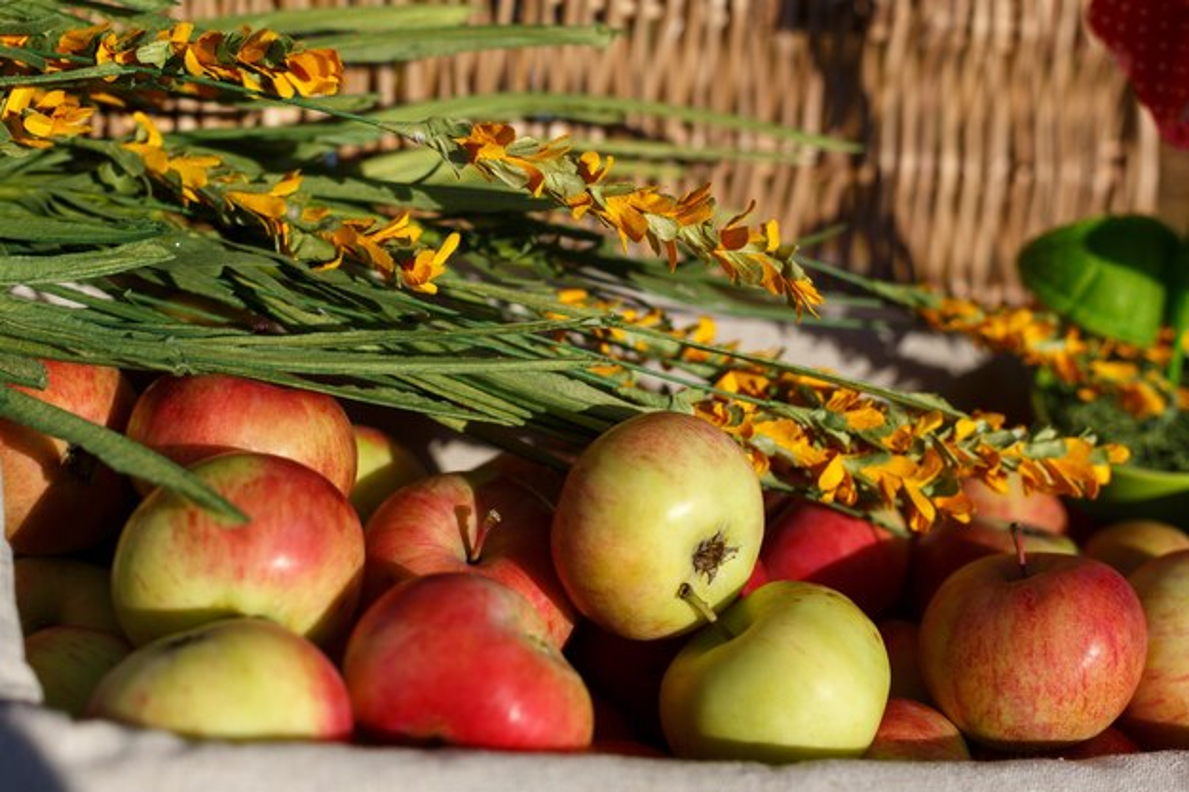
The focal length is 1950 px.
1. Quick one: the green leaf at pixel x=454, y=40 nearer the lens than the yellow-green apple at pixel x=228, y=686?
No.
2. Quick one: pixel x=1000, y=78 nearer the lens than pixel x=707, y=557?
No.
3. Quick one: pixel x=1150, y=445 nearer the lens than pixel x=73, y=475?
No.
